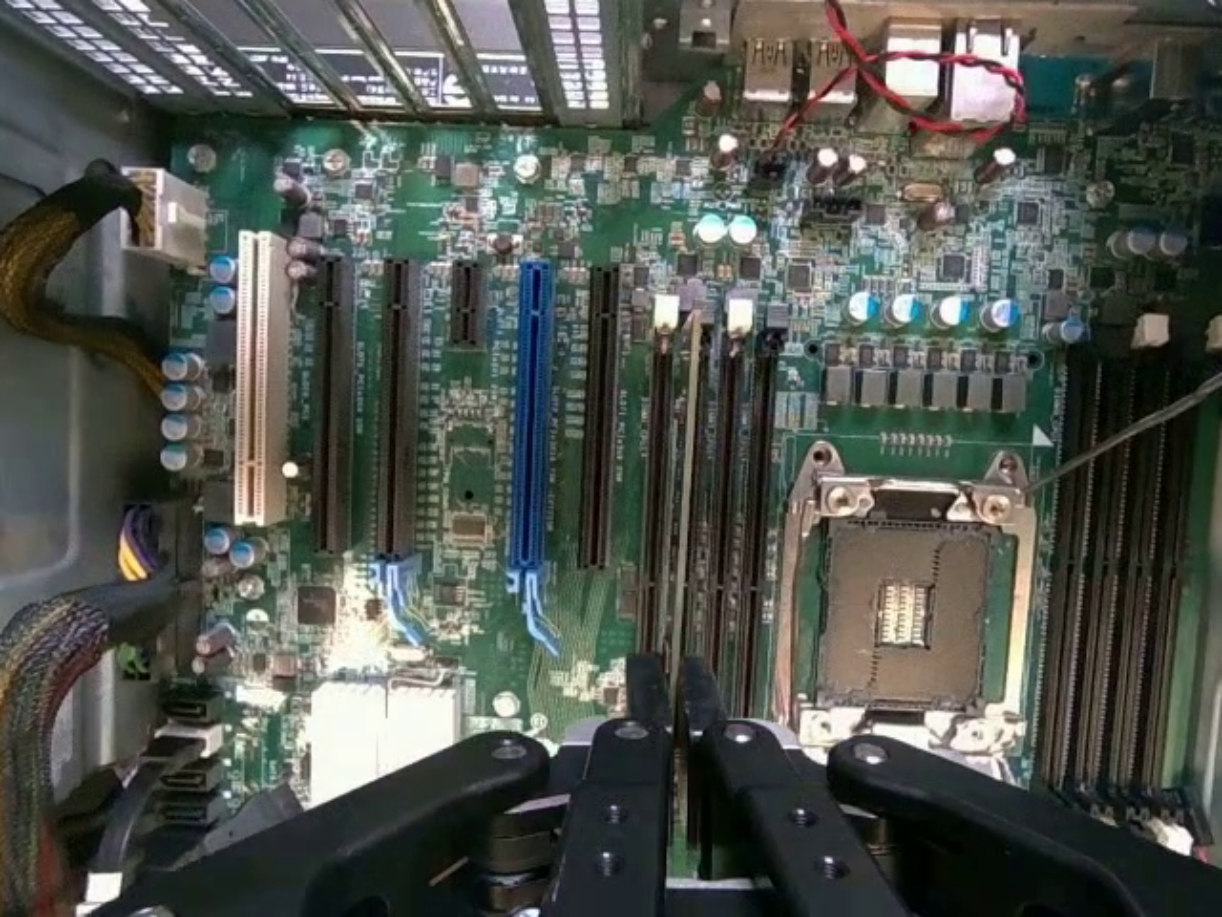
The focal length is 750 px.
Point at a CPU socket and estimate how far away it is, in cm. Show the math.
Location: (907, 612)
Edges: (779, 591), (1031, 604)
Span in the image = sqrt((1031 - 779)^2 + (604 - 591)^2) = 252 px
Physical span: about 7.8 cm
Distance = focal length * physical span / span in the image = 750 * 7.8 / 252 = 23.2 cm
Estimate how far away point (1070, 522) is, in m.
0.225
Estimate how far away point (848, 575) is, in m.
0.230
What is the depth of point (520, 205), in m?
0.229
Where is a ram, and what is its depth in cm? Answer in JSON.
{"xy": [688, 480], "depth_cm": 22.6}
